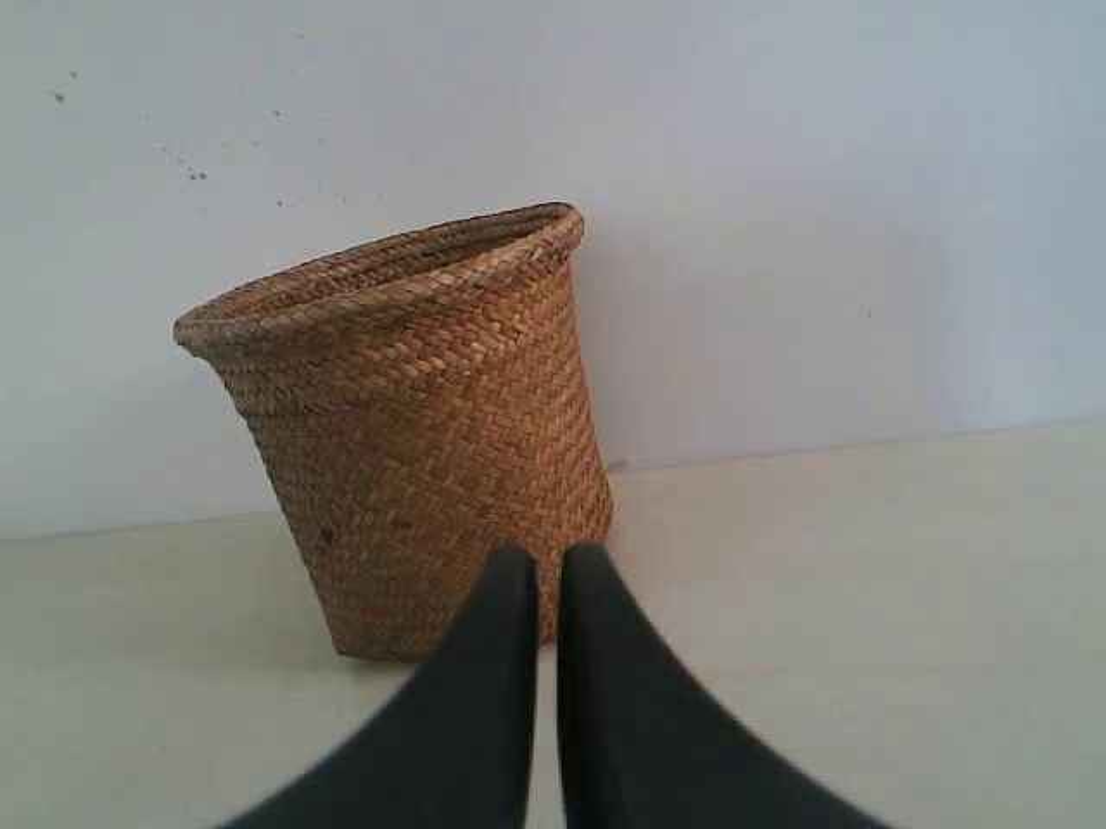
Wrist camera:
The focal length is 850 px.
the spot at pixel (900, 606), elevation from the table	0 mm
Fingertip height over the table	241 mm
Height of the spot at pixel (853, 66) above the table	267 mm
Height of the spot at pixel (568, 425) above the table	120 mm
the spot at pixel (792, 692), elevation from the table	0 mm
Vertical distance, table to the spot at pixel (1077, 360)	47 mm
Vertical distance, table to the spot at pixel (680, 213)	202 mm
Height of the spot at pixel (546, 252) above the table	227 mm
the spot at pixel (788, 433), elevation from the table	19 mm
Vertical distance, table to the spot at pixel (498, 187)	251 mm
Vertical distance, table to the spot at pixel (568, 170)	250 mm
